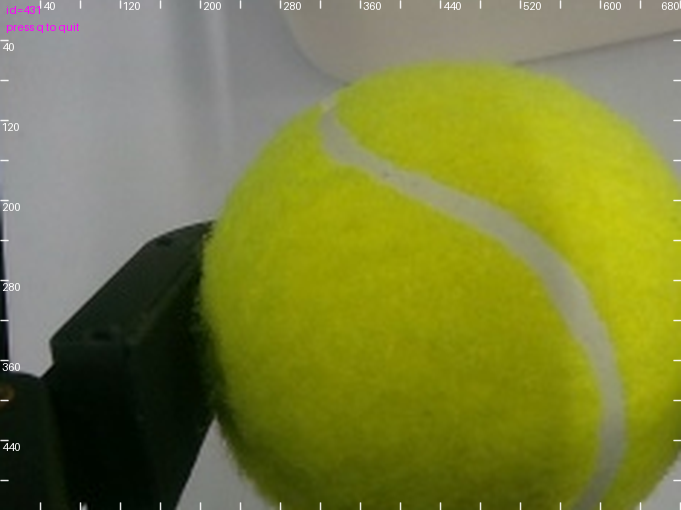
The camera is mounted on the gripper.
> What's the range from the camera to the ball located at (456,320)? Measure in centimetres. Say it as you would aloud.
Seven centimetres
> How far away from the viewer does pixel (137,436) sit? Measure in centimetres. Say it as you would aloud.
Seven centimetres
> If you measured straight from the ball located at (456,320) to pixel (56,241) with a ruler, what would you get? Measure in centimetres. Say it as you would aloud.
Twenty-five centimetres
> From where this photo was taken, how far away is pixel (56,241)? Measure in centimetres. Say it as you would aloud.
Twenty-eight centimetres
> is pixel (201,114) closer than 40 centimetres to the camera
Yes
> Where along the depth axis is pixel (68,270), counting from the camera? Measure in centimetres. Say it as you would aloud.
Twenty-eight centimetres
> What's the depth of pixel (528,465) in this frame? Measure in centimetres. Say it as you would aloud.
Seven centimetres
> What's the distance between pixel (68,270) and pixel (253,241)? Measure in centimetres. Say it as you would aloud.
Twenty-two centimetres
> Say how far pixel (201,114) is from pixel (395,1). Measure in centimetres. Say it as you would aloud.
Eleven centimetres
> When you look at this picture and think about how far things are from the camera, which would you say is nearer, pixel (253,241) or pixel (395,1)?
Pixel (253,241)
